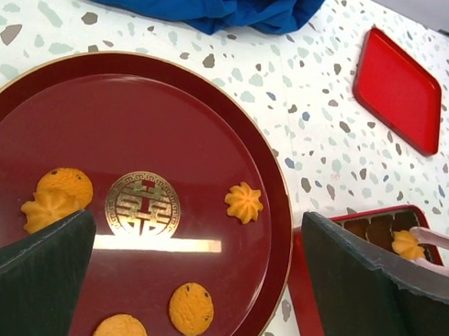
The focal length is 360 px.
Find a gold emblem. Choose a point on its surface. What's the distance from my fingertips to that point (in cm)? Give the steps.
Where the fingertips would meet: pixel (197, 220), depth ~ 14.8 cm
Gold emblem: pixel (142, 205), depth ~ 32.7 cm
Forward = object depth - fingertip depth = 32.7 - 14.8 = 17.9 cm
Right of the fingertips ~ -6.0 cm
Down from the fingertips ~ 1.5 cm
Straight-line distance = sqrt(forward**2 + right**2 + down**2) = sqrt(17.9**2 + (-6.0)**2 + 1.5**2) = 18.9 cm
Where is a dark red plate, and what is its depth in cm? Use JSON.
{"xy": [136, 121], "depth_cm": 35.4}
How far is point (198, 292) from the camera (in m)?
0.316
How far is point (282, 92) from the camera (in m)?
0.473
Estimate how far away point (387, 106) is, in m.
0.574
